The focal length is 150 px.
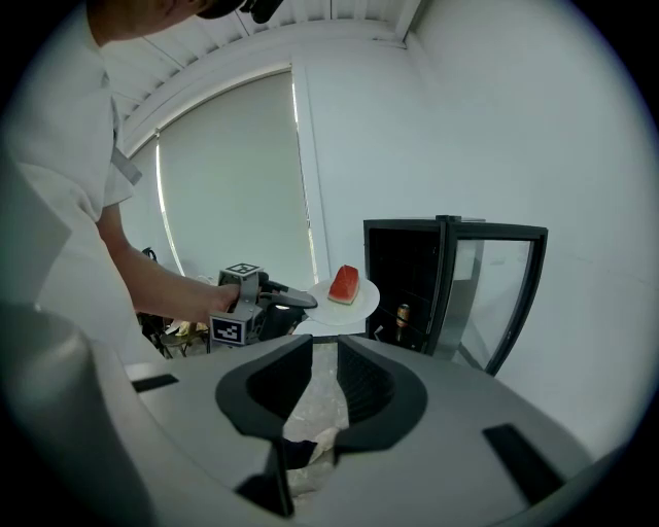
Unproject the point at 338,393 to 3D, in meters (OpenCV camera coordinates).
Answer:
(0.057, 0.892, 0.870)

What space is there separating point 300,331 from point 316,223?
0.979 metres

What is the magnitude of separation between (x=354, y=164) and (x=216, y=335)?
1097 millimetres

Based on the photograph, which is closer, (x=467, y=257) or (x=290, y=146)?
(x=467, y=257)

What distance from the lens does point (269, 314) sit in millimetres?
267

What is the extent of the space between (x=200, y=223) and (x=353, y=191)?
1.341 metres

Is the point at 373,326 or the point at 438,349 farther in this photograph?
the point at 373,326

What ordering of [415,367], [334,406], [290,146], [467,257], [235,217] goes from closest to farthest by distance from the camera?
[415,367] → [467,257] → [334,406] → [290,146] → [235,217]

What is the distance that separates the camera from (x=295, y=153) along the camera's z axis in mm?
947

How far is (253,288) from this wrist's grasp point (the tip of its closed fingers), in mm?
190

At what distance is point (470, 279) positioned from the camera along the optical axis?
1.142 feet

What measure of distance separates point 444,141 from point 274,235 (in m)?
1.432

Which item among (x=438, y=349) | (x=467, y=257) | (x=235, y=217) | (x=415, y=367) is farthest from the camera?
(x=235, y=217)

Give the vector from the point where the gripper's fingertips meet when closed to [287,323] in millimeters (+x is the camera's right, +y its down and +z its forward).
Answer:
(-71, 61, 167)

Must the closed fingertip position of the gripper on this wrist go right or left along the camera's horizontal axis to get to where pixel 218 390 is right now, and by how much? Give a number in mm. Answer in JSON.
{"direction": "left", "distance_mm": 35}

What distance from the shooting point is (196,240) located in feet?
3.910

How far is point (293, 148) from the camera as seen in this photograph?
93.7cm

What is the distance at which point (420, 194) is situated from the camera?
36.38 inches

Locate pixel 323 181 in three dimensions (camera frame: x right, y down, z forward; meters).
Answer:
(-0.039, -0.534, 0.962)

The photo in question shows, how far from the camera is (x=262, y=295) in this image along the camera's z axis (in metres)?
0.263

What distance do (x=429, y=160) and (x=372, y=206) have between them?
54.0 cm

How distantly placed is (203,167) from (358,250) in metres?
1.502

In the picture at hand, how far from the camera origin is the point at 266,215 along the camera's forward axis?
1.089 meters

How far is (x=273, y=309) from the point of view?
0.272 metres

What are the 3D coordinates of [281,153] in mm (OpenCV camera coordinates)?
(-343, -774, 954)

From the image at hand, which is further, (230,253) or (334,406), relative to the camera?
(230,253)

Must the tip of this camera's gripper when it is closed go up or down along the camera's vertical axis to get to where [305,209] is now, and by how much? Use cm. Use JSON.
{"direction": "up", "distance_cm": 42.4}
